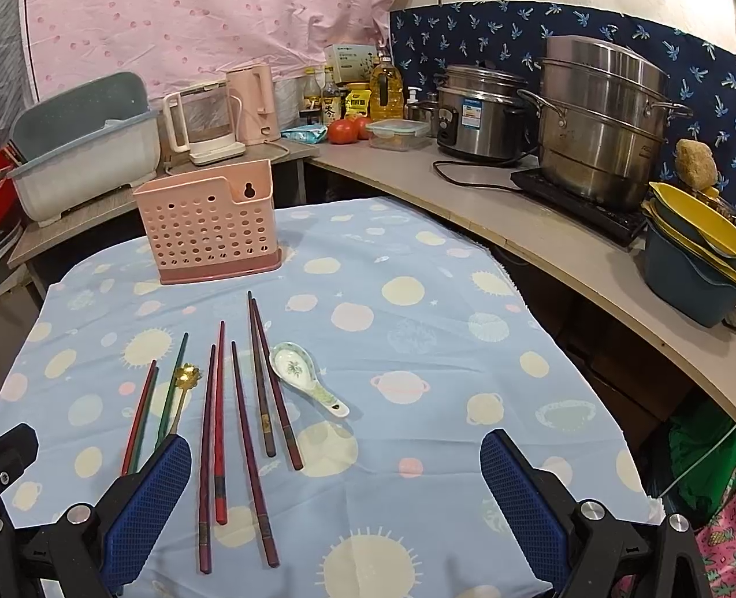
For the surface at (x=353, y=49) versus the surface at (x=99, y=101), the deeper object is the surface at (x=353, y=49).
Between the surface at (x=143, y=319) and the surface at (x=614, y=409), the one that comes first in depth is the surface at (x=143, y=319).
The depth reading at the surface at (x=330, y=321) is 40.0 centimeters.
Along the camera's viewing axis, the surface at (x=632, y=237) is 51.3 centimeters out.
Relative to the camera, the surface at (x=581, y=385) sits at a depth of 32.9 centimeters.
